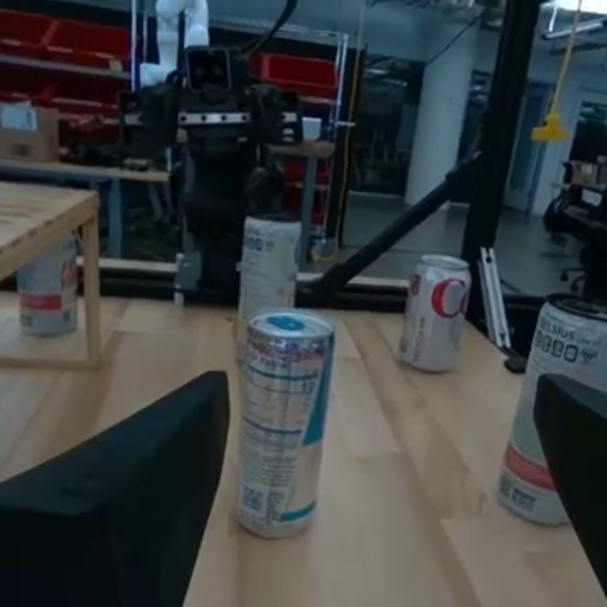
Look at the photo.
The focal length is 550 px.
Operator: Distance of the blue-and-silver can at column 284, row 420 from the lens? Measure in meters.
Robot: Approximately 0.317 meters.
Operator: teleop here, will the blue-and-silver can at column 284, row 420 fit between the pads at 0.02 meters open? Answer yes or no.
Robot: No.
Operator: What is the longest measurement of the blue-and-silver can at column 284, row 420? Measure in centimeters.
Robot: Approximately 14.6 centimeters.
